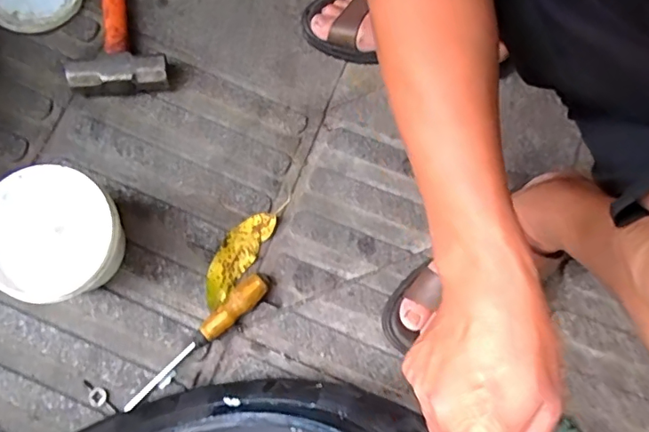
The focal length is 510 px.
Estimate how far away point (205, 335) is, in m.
0.551
